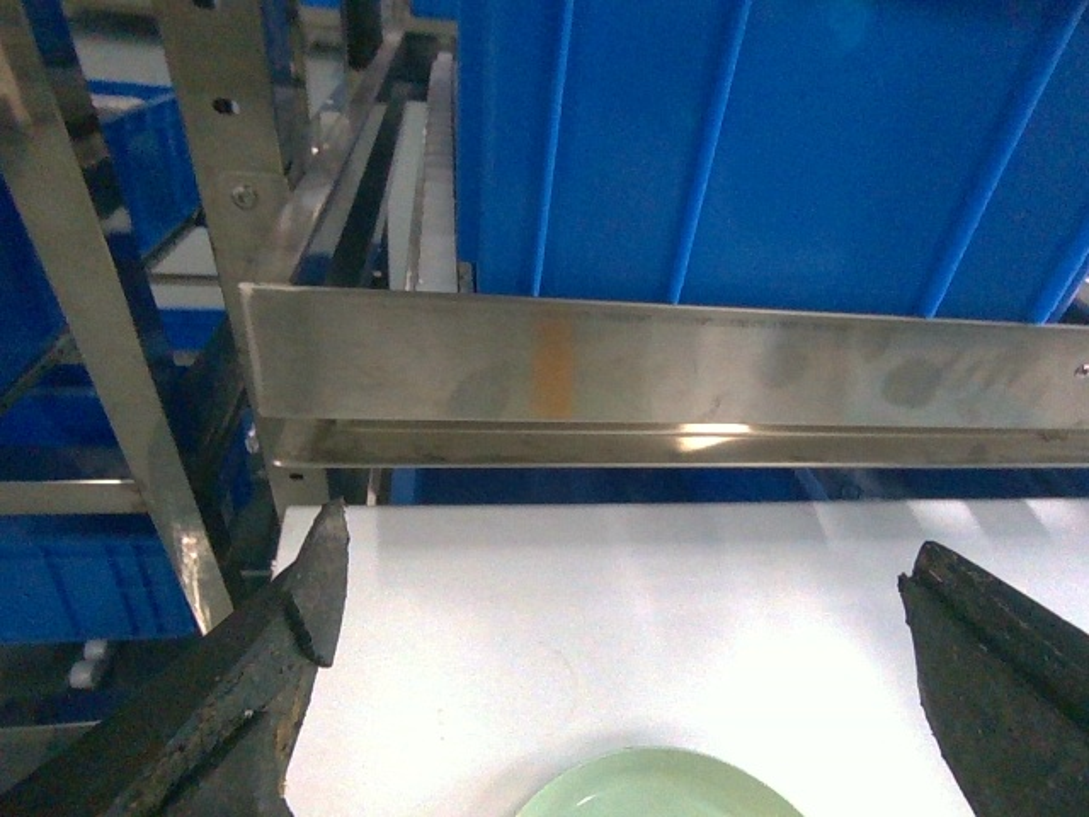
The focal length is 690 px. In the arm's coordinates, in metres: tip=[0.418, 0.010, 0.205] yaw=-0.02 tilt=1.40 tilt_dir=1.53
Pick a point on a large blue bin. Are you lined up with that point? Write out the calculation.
Large blue bin: at (776, 154)
Going straight down, the gripper lands: below the picture
Offset right in the picture ≈ 0.089 m
Offset up in the picture ≈ 0.234 m
Picture right, in the arm's axes = (cos(yaw), sin(yaw)) = (cos(-0.02), sin(-0.02)) = (1.000, -0.020)
Picture up, in the arm's axes = (-sin(yaw), cos(yaw)) = (0.020, 1.000)
Move = offset right × picture right + offset up × picture up = 0.089 × (1.000, -0.020) + 0.234 × (0.020, 1.000) = (0.094, 0.232) m
Goal = tip + move = (0.418, 0.010) + (0.094, 0.232) = (0.512, 0.242) m
Length of the move = √(0.094² + 0.232²) = 0.250 m
Lined up (within 0.02 m)? 0.250 ≥ 0.02, so no
